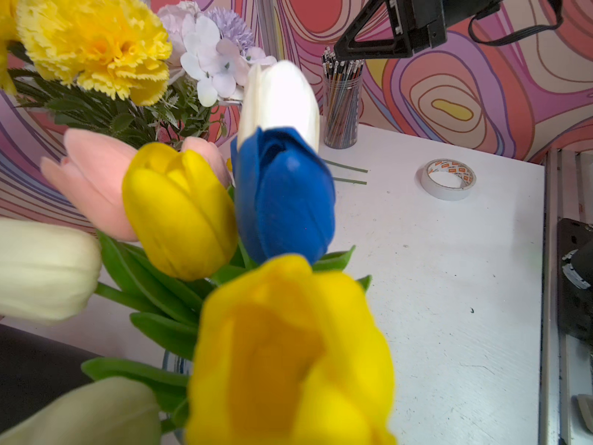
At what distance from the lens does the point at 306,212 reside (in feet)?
0.221

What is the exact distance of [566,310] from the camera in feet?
1.066

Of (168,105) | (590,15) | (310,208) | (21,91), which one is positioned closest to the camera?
(310,208)

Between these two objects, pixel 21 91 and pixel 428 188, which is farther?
pixel 428 188

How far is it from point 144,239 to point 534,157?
782mm

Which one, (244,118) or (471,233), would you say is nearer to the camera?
(244,118)

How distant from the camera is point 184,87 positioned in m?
0.220

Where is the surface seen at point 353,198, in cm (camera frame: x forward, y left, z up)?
(49.9, -11.5, 4.6)

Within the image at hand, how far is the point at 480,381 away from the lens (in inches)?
11.65

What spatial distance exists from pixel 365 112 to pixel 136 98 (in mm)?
672

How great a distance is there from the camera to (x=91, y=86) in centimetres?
13.5

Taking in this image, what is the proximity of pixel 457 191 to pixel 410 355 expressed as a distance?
11.40 inches

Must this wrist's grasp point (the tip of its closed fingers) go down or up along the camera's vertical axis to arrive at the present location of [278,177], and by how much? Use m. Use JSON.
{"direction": "up", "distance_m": 0.059}

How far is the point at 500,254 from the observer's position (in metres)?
0.393

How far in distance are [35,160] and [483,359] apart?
0.720 meters

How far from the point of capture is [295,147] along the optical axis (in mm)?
65

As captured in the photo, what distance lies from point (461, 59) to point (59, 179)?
682 millimetres

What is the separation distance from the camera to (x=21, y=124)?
0.385m

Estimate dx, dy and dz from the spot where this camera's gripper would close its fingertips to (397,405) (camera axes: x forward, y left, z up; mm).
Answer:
(193, -116, -148)

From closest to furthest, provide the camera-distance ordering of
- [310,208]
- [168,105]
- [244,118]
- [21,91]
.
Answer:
[310,208] < [244,118] < [21,91] < [168,105]

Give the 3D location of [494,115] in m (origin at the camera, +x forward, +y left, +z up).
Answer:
(0.552, -0.444, 0.226)

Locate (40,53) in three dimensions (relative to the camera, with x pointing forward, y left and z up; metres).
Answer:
(0.129, 0.135, 0.083)

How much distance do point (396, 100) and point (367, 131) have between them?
106 millimetres

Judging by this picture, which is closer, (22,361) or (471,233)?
(22,361)

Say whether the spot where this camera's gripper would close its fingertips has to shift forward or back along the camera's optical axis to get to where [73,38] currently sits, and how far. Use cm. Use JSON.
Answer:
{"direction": "forward", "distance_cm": 3.3}

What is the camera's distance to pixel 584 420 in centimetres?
26.3

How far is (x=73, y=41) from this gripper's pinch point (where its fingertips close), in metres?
0.184
